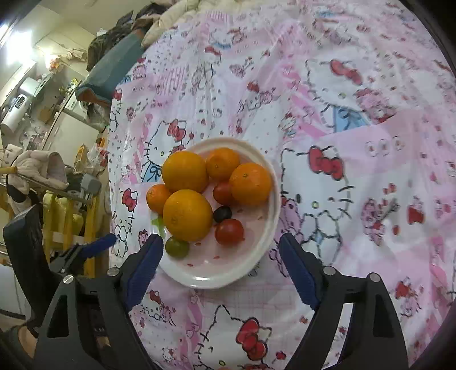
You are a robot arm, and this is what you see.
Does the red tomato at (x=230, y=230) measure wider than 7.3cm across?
no

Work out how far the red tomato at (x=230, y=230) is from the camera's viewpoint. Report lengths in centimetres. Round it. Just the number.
19

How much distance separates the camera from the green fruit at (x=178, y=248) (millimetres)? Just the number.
213

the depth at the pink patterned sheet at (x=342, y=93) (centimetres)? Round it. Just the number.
17

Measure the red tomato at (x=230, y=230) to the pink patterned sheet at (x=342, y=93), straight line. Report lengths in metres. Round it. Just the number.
0.23

